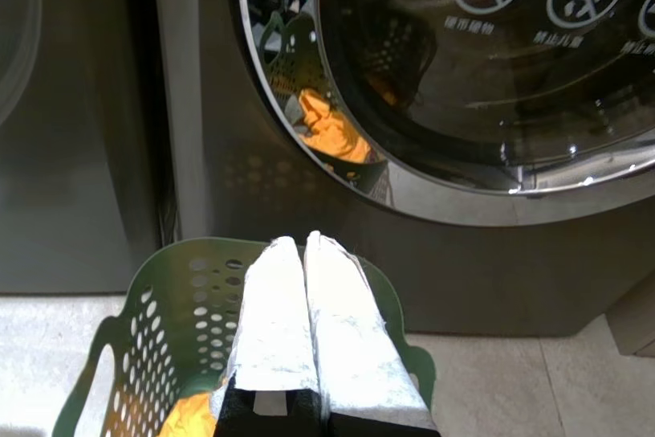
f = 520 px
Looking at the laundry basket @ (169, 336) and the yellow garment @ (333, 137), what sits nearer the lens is the yellow garment.
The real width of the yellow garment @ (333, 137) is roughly 4.3 centimeters.
